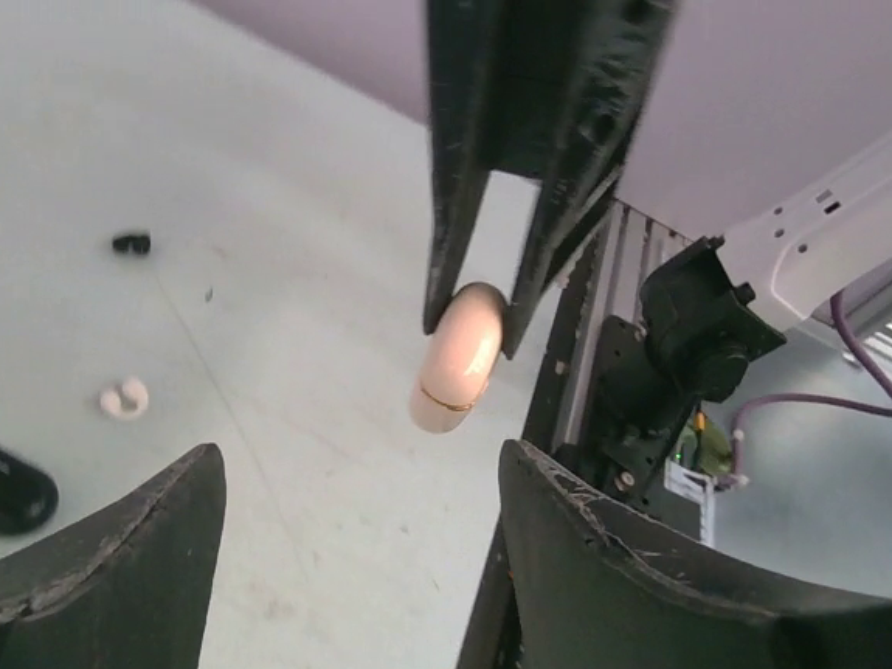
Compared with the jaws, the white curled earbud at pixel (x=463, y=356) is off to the right.
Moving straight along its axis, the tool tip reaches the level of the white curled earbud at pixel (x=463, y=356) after 63 mm.
